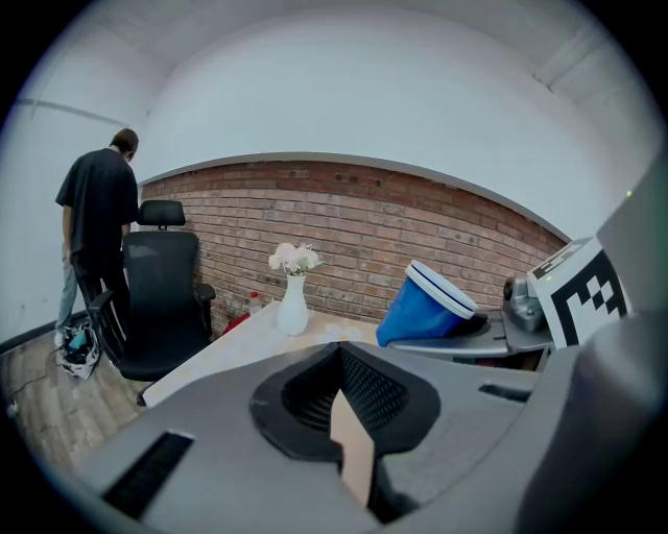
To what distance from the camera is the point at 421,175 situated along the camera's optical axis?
60.6 cm

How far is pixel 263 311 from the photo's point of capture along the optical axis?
592 mm

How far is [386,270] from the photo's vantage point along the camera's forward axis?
0.753 meters

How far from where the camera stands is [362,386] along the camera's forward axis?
0.255ft

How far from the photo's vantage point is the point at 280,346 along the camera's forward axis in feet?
1.392

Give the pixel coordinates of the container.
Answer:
(427, 306)

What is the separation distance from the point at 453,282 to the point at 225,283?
135.0cm

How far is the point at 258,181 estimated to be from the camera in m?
0.779

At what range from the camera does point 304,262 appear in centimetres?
43.4

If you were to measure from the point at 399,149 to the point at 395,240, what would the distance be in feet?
1.321

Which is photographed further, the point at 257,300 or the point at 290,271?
the point at 257,300

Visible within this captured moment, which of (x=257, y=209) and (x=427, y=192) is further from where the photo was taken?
(x=257, y=209)

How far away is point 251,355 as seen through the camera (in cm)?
36.5

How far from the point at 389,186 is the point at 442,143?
0.307 metres

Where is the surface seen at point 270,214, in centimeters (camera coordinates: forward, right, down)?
(79.7, -34.9, -27.8)

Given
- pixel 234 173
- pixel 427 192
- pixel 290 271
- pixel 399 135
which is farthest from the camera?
pixel 234 173

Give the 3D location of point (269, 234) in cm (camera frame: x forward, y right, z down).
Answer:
(81.4, -35.7, -17.1)

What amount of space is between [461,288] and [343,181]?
82.6 centimetres
